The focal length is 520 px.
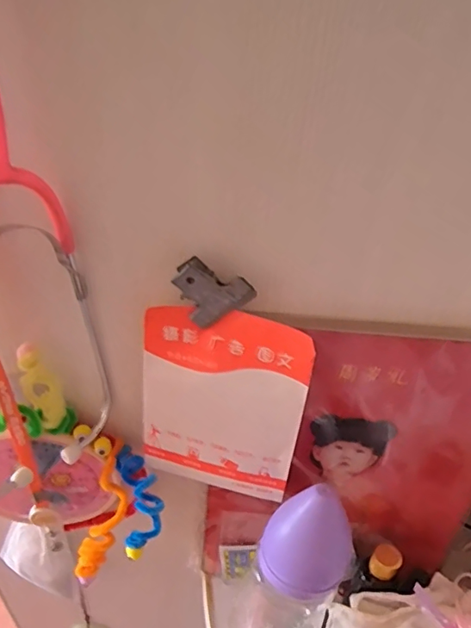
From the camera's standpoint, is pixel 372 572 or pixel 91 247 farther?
pixel 372 572

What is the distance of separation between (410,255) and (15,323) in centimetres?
24.5

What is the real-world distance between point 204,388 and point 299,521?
4.08 inches

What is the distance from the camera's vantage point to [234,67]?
265 millimetres

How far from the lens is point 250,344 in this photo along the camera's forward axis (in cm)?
30.8

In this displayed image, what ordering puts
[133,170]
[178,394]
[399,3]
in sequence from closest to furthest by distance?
[399,3]
[133,170]
[178,394]

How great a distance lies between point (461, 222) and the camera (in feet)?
0.958

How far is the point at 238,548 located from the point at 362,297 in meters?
0.227

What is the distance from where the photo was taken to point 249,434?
1.113 feet

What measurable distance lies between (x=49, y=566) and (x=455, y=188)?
44.0 cm

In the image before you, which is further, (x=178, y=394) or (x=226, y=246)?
(x=178, y=394)

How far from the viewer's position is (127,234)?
0.305 metres

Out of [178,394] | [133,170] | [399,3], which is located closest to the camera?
[399,3]

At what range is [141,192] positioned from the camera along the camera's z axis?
11.61 inches

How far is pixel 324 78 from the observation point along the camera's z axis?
10.30 inches

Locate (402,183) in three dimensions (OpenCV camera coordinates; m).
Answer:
(0.085, -0.064, 0.282)

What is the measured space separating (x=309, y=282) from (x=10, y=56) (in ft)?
0.601

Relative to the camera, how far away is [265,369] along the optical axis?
0.309 m

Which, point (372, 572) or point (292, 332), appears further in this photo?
point (372, 572)

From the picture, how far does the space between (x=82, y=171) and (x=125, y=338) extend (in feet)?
0.352

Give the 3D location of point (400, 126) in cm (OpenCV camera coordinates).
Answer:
(7.8, -8.7, 26.8)

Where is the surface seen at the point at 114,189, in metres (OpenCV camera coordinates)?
(-0.065, -0.065, 0.294)

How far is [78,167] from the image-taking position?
0.285 m
